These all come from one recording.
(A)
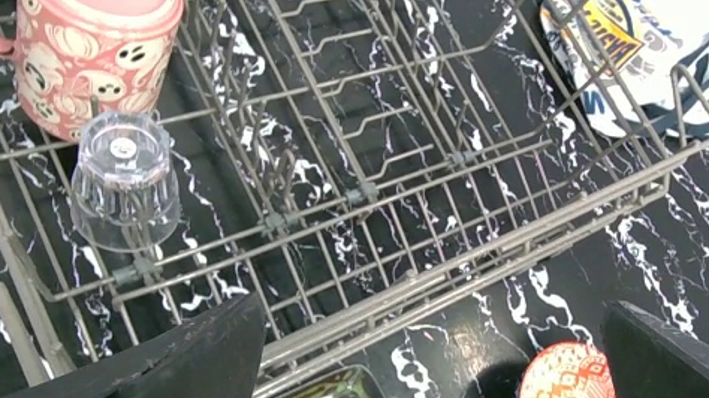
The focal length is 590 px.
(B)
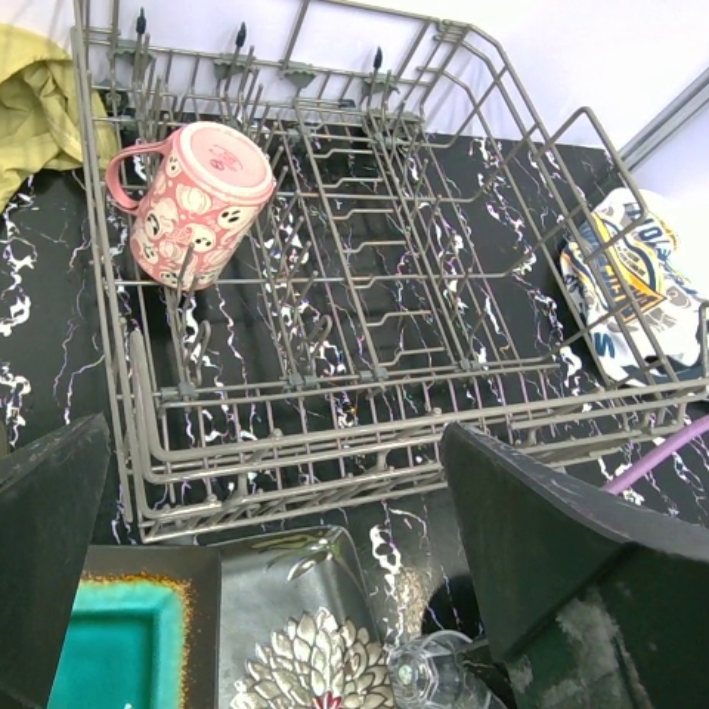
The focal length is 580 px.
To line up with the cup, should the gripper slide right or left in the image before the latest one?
left
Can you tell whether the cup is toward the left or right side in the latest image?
left
